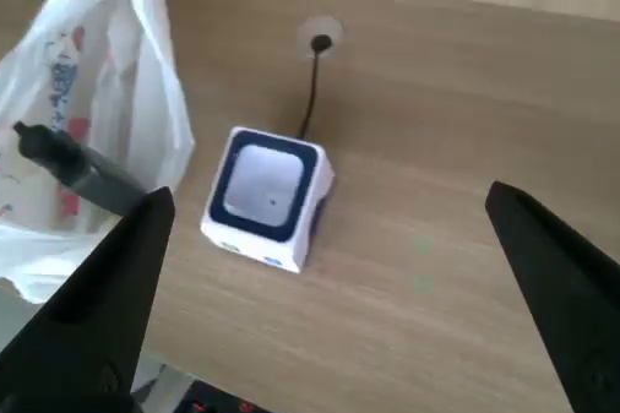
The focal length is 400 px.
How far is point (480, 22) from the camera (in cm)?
45.3
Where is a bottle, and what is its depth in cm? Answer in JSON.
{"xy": [85, 172], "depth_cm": 35.3}
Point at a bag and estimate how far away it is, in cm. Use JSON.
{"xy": [85, 81], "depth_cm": 46.1}
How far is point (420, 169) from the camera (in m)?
0.405
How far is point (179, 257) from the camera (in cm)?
41.9
